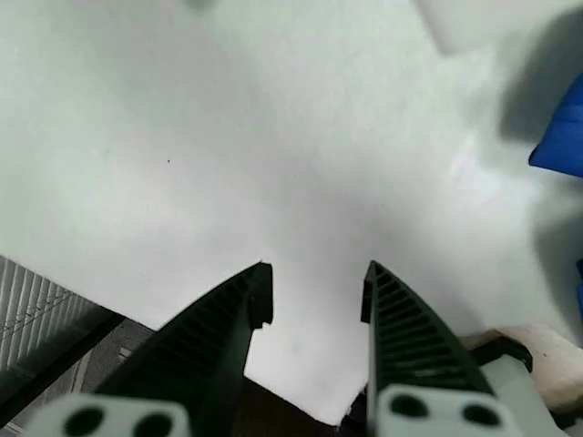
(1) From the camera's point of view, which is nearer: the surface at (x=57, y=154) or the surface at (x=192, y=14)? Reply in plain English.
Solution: The surface at (x=192, y=14) is closer to the camera.
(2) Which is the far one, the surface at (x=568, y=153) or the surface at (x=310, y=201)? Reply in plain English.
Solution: The surface at (x=310, y=201) lies farther out.
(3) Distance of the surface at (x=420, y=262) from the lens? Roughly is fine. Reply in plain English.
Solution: Roughly 0.19m.
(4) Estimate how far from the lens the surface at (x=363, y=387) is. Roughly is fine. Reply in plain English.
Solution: Maybe 0.21m.
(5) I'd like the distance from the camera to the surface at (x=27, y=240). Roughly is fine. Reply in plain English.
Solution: 0.22m from the camera.
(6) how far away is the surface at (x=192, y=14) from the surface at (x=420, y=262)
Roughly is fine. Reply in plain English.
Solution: Around 0.15m.
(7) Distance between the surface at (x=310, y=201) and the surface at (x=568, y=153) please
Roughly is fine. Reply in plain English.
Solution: Somewhere around 0.10m.
